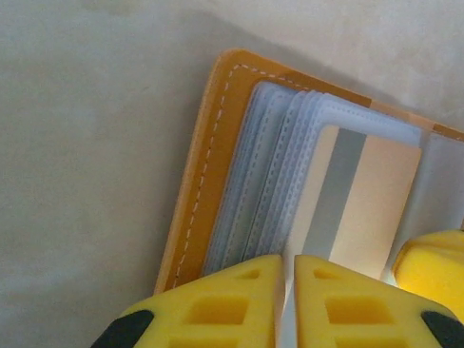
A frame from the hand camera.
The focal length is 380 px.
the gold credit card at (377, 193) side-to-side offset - 2.7 cm to the right
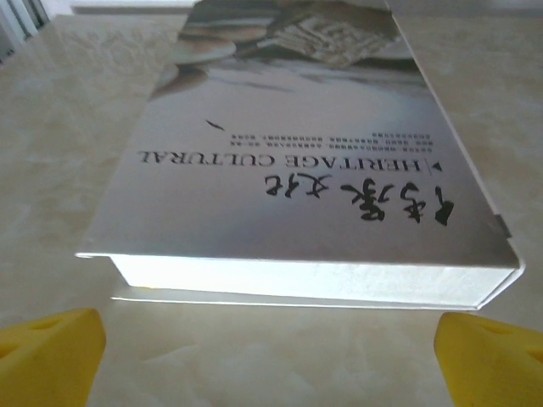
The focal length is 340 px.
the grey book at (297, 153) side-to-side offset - 1.4 cm to the right
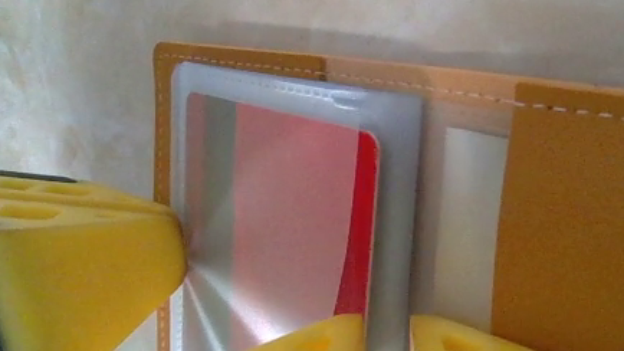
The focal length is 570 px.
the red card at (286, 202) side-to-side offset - 2.0 cm to the left
